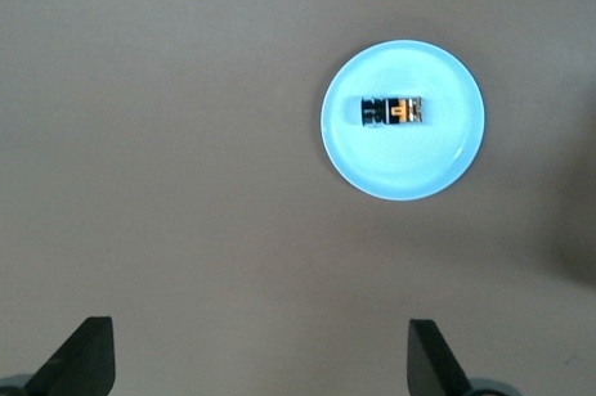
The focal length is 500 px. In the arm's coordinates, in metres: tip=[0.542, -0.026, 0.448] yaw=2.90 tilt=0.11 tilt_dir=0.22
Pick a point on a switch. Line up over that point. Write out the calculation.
Switch: at (395, 111)
Going straight down, the gripper lands at: (321, 158)
Gap right in the picture ≈ 0.085 m
Gap up in the picture ≈ 0.058 m
Picture right, in the arm's axes = (cos(yaw), sin(yaw)) = (cos(2.90), sin(2.90)) = (-0.971, 0.239)
Picture up, in the arm's axes = (-sin(yaw), cos(yaw)) = (-0.239, -0.971)
Move = gap right × picture right + gap up × picture up = 0.085 × (-0.971, 0.239) + 0.058 × (-0.239, -0.971) = (-0.096, -0.036) m
Target = tip + move = (0.542, -0.026) + (-0.096, -0.036) = (0.446, -0.062) m
Distance to move = √((-0.096)² + (-0.036)²) = 0.103 m
Lined up to begin with (within 0.02 m)? 0.103 ≥ 0.02, so no
